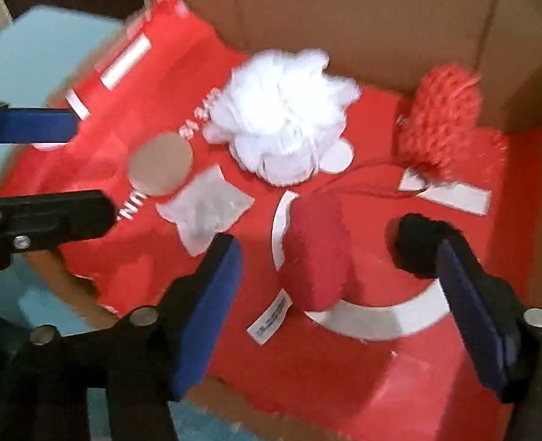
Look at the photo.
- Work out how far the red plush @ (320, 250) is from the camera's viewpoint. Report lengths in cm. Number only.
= 21.0
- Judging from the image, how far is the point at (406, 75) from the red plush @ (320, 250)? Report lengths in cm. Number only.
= 16.0
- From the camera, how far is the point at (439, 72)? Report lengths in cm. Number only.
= 22.2
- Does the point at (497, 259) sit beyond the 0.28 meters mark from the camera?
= No
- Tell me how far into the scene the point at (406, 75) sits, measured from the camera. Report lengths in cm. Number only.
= 26.3
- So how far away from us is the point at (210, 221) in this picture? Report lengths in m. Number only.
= 0.246
